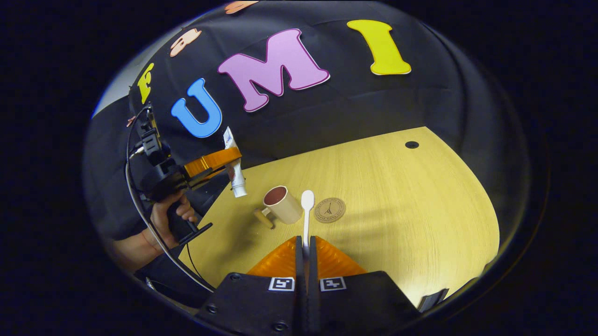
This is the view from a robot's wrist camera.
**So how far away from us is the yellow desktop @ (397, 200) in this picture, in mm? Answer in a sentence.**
That's 304 mm.

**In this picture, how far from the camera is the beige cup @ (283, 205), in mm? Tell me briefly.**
Close to 364 mm.

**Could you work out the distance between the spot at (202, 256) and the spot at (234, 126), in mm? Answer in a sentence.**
The distance is about 652 mm.

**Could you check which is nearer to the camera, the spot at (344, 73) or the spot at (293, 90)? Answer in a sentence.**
The spot at (344, 73) is nearer.

